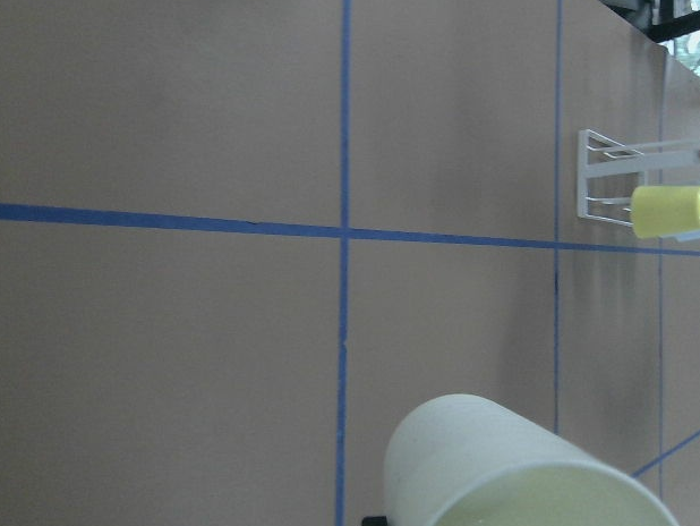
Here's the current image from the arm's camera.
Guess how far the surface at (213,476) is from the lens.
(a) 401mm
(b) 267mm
(a) 401mm

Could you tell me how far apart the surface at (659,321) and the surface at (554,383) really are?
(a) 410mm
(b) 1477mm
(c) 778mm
(a) 410mm

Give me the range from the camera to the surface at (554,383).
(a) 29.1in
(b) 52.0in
(a) 29.1in

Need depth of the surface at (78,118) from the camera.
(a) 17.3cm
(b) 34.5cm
(b) 34.5cm

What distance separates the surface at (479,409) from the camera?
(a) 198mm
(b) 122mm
(a) 198mm

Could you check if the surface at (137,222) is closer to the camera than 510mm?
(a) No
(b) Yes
(b) Yes

